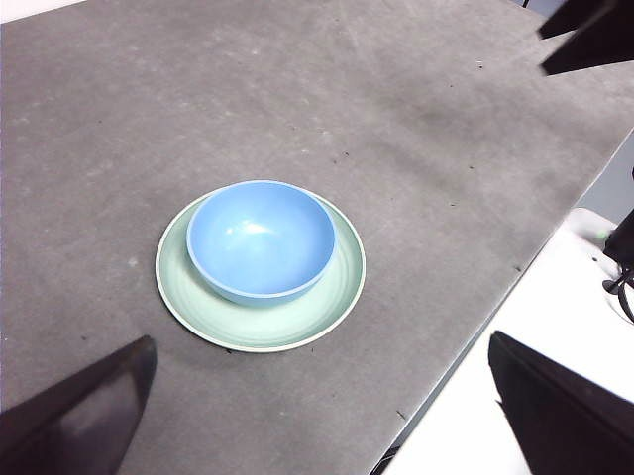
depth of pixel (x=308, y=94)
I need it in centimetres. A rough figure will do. The depth is 65 centimetres.
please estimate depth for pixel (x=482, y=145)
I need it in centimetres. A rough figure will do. Close to 62 centimetres.
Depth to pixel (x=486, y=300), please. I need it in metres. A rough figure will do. The camera is 0.47 metres from pixel (x=486, y=300).
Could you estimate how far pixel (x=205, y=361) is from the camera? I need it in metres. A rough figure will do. It's 0.39 metres away.
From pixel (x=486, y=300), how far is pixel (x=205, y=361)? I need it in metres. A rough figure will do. It comes to 0.29 metres.
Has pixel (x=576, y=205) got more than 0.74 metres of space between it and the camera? No
